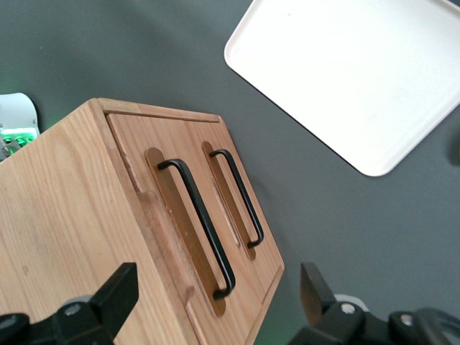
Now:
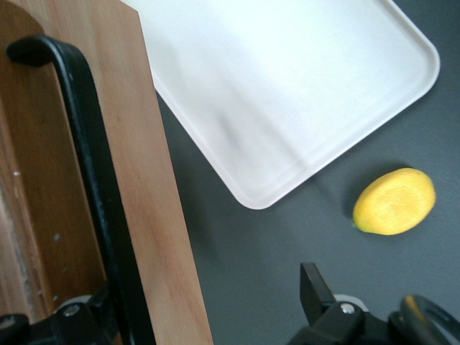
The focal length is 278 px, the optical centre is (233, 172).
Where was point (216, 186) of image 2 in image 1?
[338, 167]
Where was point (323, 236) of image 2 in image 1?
[437, 184]
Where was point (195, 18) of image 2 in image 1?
[301, 48]
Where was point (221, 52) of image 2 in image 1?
[327, 68]
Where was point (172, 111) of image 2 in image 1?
[292, 118]
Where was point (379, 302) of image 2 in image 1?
out of view
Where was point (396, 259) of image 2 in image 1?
out of view
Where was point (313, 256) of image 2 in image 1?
[431, 201]
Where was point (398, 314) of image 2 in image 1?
on the gripper
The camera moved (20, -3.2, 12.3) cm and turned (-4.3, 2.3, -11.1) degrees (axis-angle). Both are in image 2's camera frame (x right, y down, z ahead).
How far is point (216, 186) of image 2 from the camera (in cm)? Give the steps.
In image 1: (338, 167)
Lens distortion: small
With the camera's turn undone = (338, 167) rotated by (4.3, -2.3, 11.1) degrees = (327, 165)
Shift in x = 327 − 216 = 111 px
Pixels from centre = 327 − 233 = 94 px
Depth = (focal length × move right − pixels from centre × move ahead) / shift = (278 × 20 − 94 × 12.3) / 111 = (5560 − 1156.2) / 111 = 4403.8 / 111 = 39.7 cm
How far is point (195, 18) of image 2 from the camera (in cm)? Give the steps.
In image 1: (301, 48)
Lens distortion: small
With the camera's turn undone = (301, 48) rotated by (4.3, -2.3, 11.1) degrees = (317, 39)
Shift in x = 317 − 195 = 122 px
Pixels from centre = 317 − 233 = 84 px
Depth = (focal length × move right − pixels from centre × move ahead) / shift = (278 × 20 − 84 × 12.3) / 122 = (5560 − 1033.2) / 122 = 4526.8 / 122 = 37.1 cm
